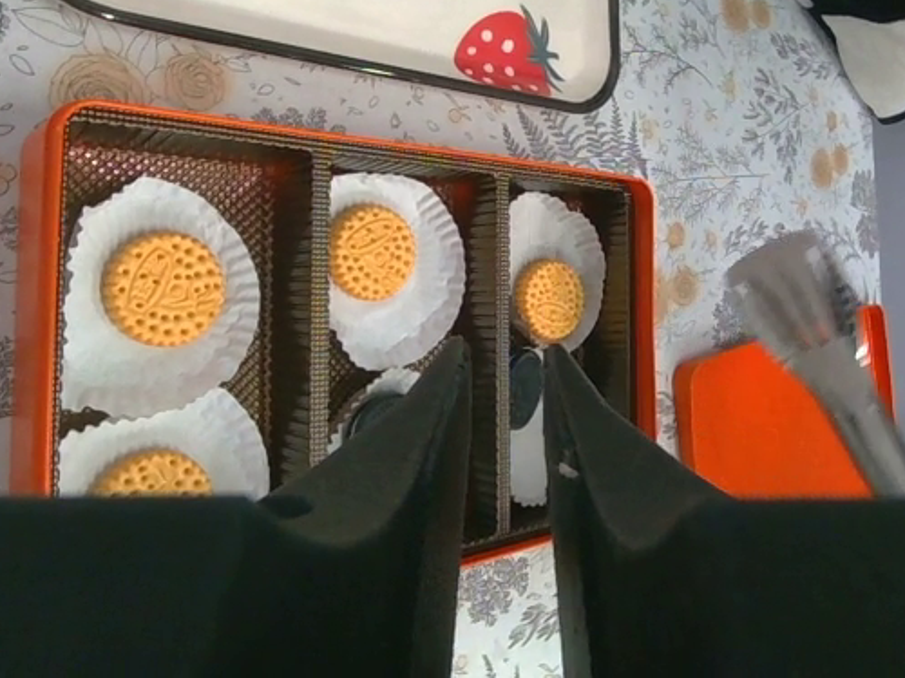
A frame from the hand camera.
Suppose someone pokes the yellow cookie at (156, 470) so it slides right in the picture; does it go toward the centre or away from the centre of the frame? Format: JSON
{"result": "toward the centre"}

With sorted(objs, key=lambda o: o.x), would the white fluted paper cup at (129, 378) appear before or after a detection at the image's centre column? Format: JSON
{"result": "before"}

